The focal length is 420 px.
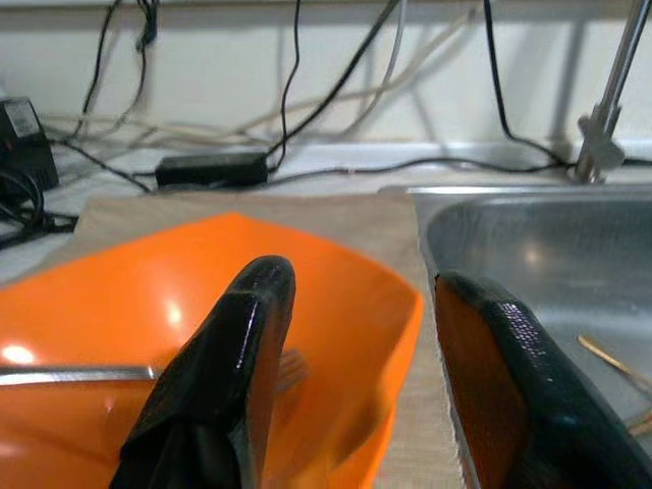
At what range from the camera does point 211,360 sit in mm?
64

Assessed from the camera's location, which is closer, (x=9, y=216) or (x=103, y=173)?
(x=9, y=216)

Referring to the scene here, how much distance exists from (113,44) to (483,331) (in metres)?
0.57

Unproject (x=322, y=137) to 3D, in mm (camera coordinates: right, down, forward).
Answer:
(-10, -145, 553)

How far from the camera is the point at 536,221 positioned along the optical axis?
491 millimetres

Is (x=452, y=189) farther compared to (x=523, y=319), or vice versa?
(x=452, y=189)

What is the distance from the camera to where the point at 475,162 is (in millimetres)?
547

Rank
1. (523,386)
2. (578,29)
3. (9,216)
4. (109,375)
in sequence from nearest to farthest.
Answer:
(523,386), (109,375), (9,216), (578,29)

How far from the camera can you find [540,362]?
6.3cm

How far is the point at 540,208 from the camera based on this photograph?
1.588 ft

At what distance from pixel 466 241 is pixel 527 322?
1.405 ft

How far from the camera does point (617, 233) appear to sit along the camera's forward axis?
498mm

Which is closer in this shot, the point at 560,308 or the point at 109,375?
the point at 109,375

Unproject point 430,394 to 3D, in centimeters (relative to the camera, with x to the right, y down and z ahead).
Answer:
(5.2, 7.8, 21.3)

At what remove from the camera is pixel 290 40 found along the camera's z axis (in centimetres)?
48.8

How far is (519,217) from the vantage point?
0.49 metres

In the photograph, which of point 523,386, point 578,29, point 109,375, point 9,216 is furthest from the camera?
point 578,29

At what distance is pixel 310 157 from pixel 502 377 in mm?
510

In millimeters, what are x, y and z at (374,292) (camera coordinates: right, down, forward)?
(22, 24, 204)

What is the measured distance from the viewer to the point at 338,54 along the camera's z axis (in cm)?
49.4

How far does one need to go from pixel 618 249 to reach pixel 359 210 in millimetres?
339

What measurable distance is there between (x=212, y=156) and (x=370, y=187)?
20.5 cm

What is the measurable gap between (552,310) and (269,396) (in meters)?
0.56
